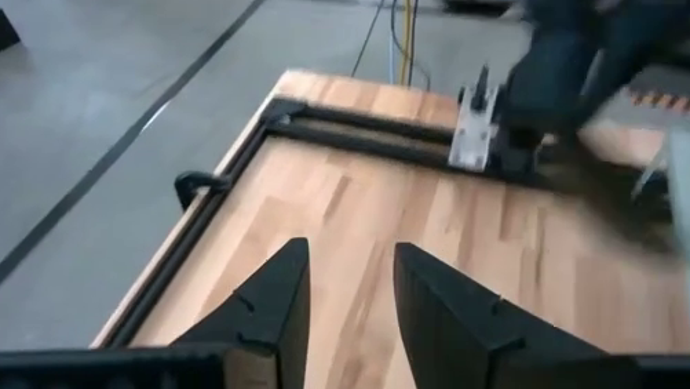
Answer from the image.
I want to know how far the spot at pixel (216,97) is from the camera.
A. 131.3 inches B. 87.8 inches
B
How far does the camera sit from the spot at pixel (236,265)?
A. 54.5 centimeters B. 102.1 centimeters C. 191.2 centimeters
A
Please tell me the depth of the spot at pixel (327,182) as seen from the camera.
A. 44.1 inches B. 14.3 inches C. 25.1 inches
C
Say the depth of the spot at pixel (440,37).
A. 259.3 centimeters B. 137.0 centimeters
A
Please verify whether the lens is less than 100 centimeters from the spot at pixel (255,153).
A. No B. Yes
B
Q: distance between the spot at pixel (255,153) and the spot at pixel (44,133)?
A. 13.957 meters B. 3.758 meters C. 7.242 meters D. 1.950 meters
D
